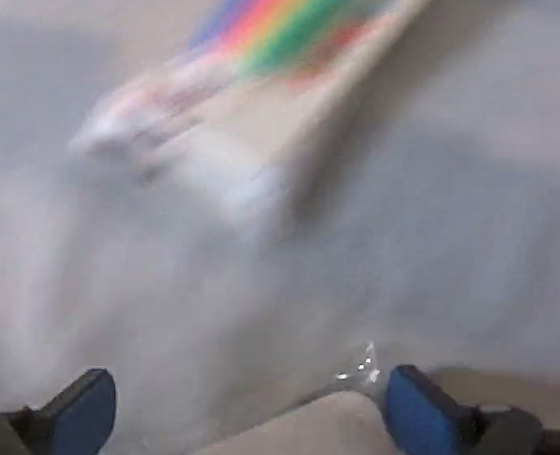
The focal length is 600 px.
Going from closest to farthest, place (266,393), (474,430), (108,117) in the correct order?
(474,430)
(266,393)
(108,117)

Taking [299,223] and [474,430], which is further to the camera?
[299,223]

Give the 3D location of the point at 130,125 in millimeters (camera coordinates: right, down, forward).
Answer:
(-48, -33, 188)

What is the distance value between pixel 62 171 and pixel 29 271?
3.7 centimetres

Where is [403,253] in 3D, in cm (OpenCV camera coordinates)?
(3.6, 0.7, 17.3)

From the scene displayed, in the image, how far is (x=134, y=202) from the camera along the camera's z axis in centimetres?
19.3

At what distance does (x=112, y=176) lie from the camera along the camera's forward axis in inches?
7.79

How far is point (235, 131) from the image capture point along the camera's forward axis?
17.7 centimetres

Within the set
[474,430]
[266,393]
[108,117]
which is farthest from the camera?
[108,117]

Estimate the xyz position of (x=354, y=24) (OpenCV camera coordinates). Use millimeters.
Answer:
(23, -62, 177)

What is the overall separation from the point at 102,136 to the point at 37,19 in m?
0.080

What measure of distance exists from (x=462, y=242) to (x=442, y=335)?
2.8cm

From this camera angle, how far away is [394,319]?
0.547 feet

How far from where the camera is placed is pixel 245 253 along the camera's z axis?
0.181 m

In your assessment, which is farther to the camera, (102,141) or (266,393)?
(102,141)

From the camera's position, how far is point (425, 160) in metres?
0.181

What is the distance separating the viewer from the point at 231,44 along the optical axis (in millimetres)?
183

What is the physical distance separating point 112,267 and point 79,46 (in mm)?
94

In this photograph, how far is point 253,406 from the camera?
166 millimetres

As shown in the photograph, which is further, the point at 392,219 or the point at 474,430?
the point at 392,219

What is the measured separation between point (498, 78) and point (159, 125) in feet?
0.364

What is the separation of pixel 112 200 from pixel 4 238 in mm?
44

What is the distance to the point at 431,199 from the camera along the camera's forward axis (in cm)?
17.6
